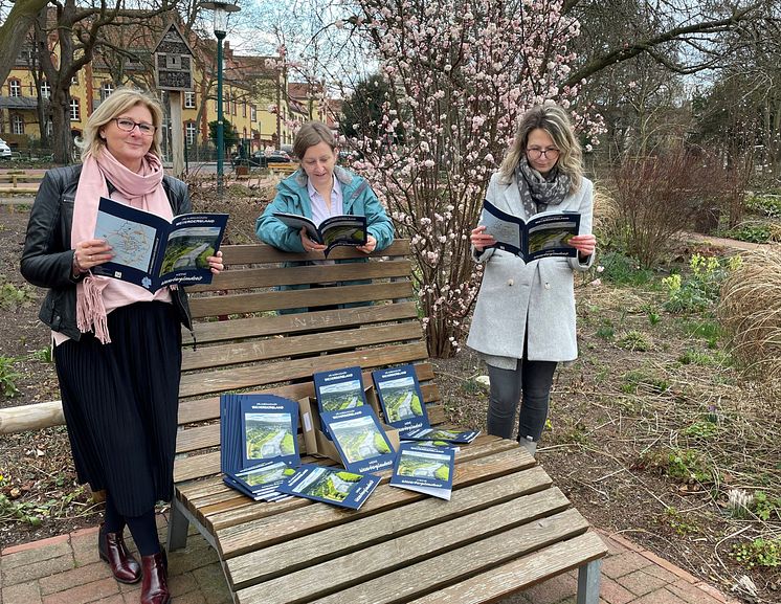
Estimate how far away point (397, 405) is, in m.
3.148
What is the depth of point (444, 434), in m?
2.980
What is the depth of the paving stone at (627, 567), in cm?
297.5
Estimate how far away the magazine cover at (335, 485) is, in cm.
242.6
